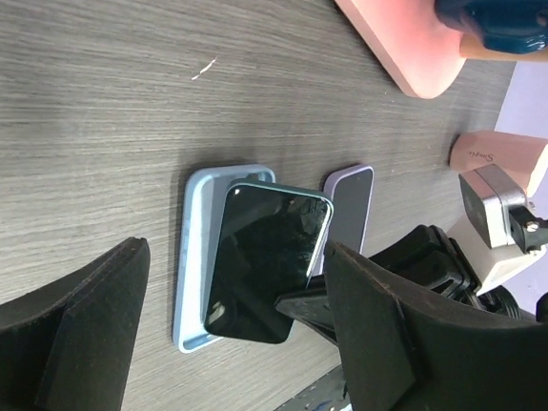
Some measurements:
Say the depth of the light blue case at pixel (x=208, y=187).
Answer: 25.8 centimetres
How far are the gripper fingertips from the phone at pixel (x=275, y=223)?
Answer: 10.8 centimetres
Does the light blue case at pixel (x=208, y=187) sit on the left-hand side of the gripper in this picture?
Answer: yes
